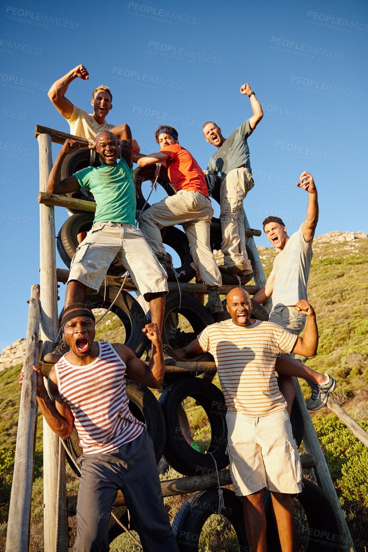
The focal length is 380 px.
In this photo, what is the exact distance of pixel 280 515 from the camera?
132 inches

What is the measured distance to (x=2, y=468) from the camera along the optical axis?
10.0 meters

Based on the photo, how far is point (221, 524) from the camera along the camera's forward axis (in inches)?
269

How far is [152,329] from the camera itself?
304cm

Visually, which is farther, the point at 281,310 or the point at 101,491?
the point at 281,310

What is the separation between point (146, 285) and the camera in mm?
3857

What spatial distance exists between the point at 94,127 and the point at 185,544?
530cm

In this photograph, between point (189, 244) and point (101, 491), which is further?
point (189, 244)

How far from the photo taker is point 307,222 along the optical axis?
14.1 feet

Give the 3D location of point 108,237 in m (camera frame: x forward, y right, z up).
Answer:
(3.96, -0.78, 0.40)

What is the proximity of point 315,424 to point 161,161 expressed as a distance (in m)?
7.36

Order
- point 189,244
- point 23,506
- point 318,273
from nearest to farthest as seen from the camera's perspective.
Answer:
point 23,506 < point 189,244 < point 318,273

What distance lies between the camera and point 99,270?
150 inches

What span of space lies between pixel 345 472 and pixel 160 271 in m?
5.21

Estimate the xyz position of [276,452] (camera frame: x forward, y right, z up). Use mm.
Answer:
(3389, 831, -1576)

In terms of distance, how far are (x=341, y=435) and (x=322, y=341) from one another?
25.2 feet

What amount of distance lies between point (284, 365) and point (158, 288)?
1591 millimetres

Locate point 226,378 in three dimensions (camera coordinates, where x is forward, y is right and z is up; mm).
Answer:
(3641, 412, -985)

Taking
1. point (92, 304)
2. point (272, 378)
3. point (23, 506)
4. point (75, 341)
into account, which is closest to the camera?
point (23, 506)

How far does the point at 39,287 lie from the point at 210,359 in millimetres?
2107

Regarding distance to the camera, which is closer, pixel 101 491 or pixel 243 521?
pixel 101 491

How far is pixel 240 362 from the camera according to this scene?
3629mm

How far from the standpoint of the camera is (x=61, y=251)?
15.3ft
